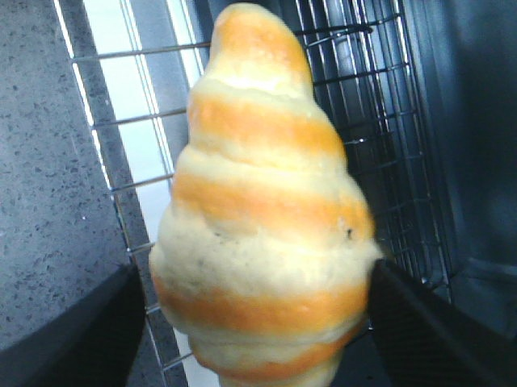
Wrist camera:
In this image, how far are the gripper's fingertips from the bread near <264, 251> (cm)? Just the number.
1.9
